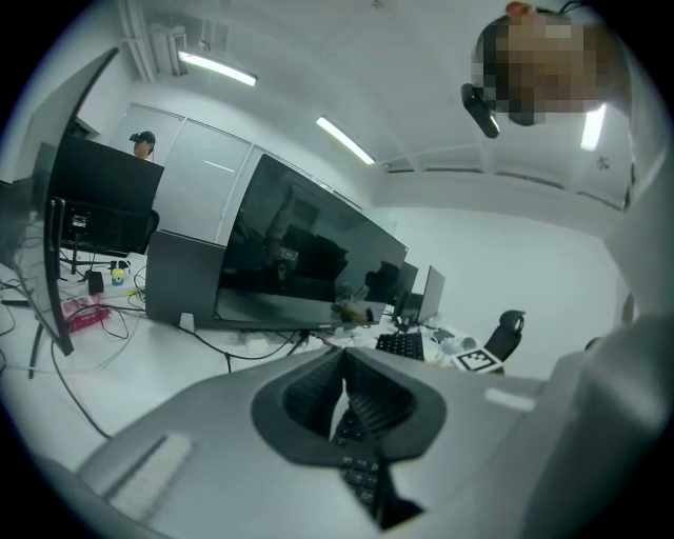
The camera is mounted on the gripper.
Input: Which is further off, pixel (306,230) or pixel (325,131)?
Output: Looks like pixel (325,131).
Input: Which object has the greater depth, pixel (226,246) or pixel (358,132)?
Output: That's pixel (358,132).
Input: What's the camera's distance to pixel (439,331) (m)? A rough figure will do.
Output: Maybe 1.1 metres.
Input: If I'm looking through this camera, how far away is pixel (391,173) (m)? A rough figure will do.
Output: Estimated at 3.7 metres.
